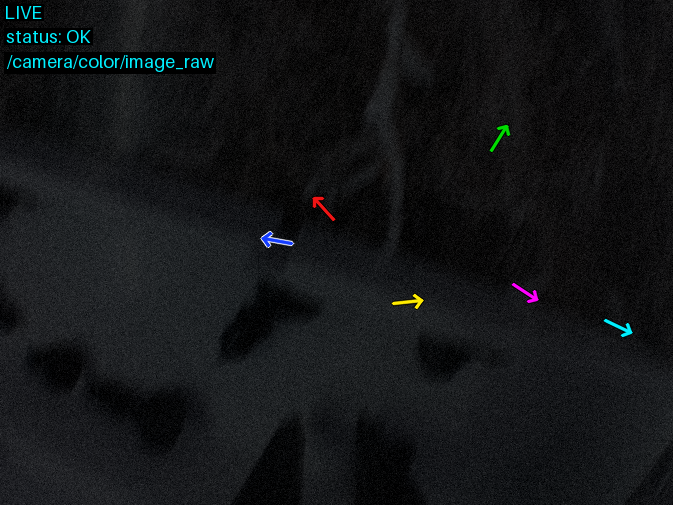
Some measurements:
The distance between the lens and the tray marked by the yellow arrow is 5.4 cm.
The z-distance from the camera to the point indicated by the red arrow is 9.3 cm.
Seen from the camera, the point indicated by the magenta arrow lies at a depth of 10.1 cm.
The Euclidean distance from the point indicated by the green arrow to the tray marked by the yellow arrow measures 6.6 cm.
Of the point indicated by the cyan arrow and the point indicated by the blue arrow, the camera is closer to the point indicated by the blue arrow.
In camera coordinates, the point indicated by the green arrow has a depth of 8.9 cm.
